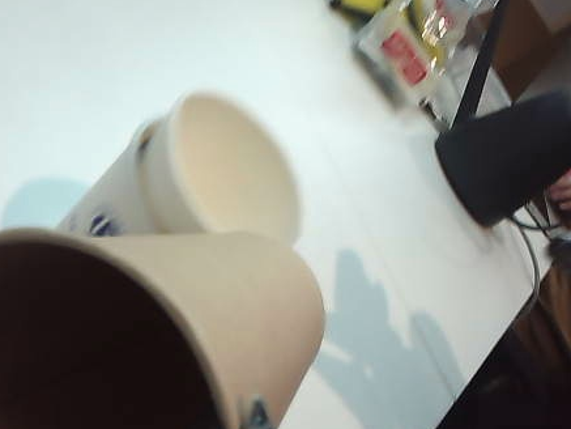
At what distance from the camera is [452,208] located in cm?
77.4

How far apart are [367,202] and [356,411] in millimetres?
224

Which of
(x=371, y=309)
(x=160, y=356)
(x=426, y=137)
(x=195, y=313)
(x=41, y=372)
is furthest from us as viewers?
(x=426, y=137)

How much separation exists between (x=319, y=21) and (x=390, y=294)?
1.168ft

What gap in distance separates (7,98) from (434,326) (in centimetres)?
41.8

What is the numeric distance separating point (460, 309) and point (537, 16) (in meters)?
0.927

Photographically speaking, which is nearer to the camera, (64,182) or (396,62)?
(64,182)

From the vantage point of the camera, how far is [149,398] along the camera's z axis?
191mm

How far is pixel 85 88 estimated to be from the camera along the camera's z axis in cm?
34.1

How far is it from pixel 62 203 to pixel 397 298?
1.074ft

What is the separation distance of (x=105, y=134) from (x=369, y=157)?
0.350m

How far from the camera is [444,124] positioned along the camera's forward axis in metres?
0.889

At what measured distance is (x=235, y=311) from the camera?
12.3cm

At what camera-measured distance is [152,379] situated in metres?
0.195

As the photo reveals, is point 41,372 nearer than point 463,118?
Yes

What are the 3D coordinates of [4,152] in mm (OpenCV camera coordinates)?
(-133, -29, 281)

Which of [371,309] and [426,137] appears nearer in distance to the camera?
[371,309]

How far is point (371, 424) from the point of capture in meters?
0.414

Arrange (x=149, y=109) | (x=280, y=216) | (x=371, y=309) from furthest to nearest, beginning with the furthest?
(x=371, y=309), (x=149, y=109), (x=280, y=216)

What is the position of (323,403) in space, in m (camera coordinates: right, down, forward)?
(0.024, 0.120, 0.385)

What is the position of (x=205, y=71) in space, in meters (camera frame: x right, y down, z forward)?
(-0.061, -0.110, 0.452)

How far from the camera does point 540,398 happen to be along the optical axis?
4.148 feet

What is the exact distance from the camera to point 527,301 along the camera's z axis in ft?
2.768
